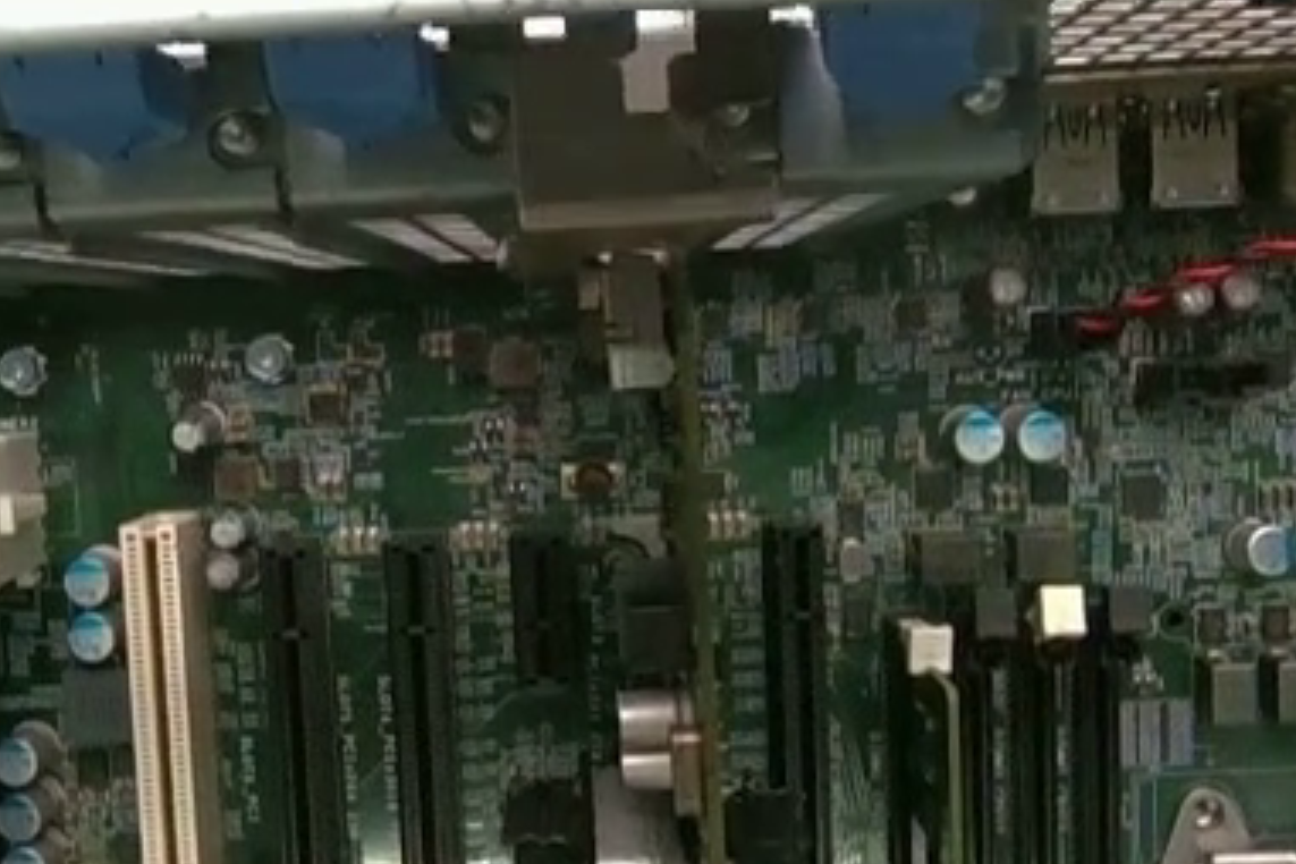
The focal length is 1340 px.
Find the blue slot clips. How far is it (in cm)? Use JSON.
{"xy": [311, 100], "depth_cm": 9.8}
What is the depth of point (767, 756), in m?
0.221
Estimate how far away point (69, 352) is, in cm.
22.2
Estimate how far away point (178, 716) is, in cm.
21.2
